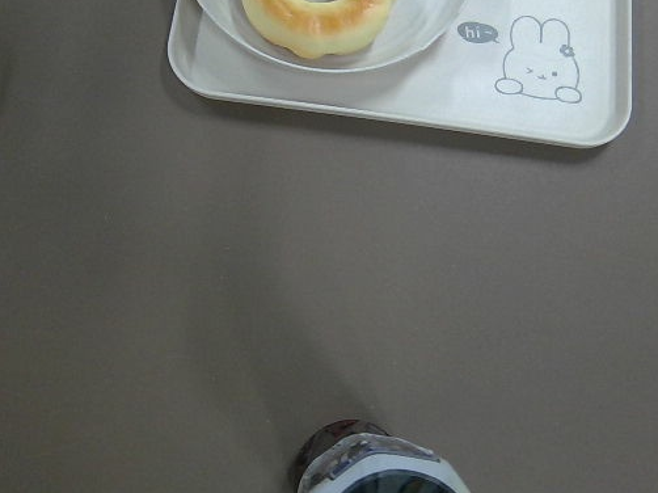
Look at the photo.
point (467, 125) z distance from camera ... 0.39 meters
distance camera to point (17, 278) ... 0.36 meters
camera range to point (46, 341) ... 0.36 meters
point (353, 281) distance to camera ... 0.37 meters
point (117, 479) distance to camera ... 0.34 meters
depth of point (62, 332) ... 0.36 meters
point (66, 278) camera range ... 0.37 meters
